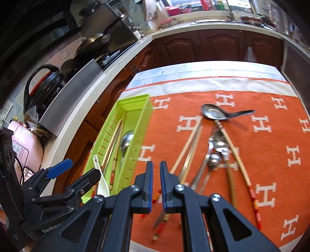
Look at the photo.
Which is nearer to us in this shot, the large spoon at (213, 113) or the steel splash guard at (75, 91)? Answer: the large spoon
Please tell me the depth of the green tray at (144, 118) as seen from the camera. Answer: 27.6 centimetres
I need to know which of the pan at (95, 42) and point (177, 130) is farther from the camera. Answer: the pan at (95, 42)
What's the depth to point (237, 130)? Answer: 20.0 centimetres
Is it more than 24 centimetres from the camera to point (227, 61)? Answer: yes
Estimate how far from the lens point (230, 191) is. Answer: 15.1 centimetres
